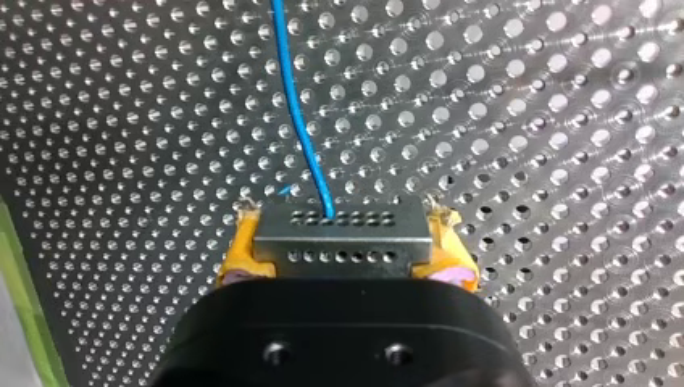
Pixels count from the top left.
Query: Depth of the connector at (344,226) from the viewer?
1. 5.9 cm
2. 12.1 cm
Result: 2
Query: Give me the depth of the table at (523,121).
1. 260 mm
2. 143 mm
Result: 1
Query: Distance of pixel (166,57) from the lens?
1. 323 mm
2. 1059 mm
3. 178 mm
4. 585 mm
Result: 1
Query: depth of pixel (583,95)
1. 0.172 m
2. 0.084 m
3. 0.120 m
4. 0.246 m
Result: 4
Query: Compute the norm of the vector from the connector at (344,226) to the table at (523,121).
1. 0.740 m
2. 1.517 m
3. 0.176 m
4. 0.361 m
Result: 3
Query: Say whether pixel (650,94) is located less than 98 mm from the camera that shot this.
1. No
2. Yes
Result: 1
